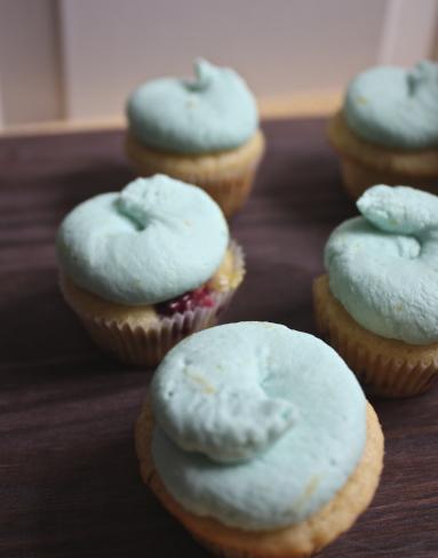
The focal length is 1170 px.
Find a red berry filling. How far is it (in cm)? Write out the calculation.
Location: (186, 302)
Edge pixels: (157, 310), (210, 295)
Apparent span = √((210 − 157)² + (310 − 295)²) = 55 px
True span ≈ 2.0 cm
Depth = focal length × true span / apparent span = 1170 × 2.0 / 55 = 42.5 cm
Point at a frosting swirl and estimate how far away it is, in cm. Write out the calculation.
Location: (256, 423)
Edge pixels: (153, 412), (364, 437)
Apparent span = √((364 − 153)² + (437 − 412)²) = 212 px
True span ≈ 6.4 cm
Depth = focal length × true span / apparent span = 1170 × 6.4 / 212 = 35.3 cm
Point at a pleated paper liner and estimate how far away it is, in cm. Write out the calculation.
Location: (144, 331)
Edge pixels: (87, 331), (229, 303)
Apparent span = √((229 − 87)² + (331 − 303)²) = 145 px
True span ≈ 5.3 cm
Depth = focal length × true span / apparent span = 1170 × 5.3 / 145 = 42.8 cm
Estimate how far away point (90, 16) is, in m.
0.563
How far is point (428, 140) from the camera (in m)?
0.488
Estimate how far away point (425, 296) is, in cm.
40.2
